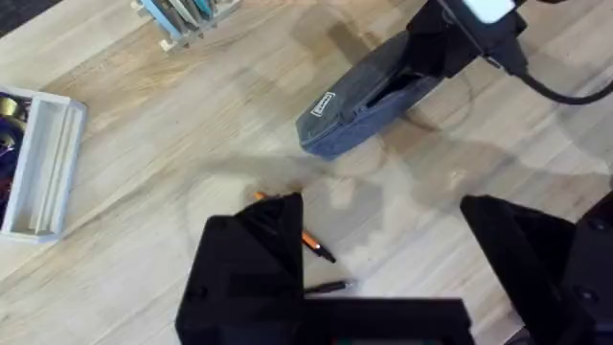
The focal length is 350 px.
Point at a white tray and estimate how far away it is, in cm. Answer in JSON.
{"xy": [33, 224], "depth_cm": 44.4}
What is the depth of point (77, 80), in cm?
47.7
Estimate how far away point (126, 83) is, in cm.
48.3
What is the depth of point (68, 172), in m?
0.459
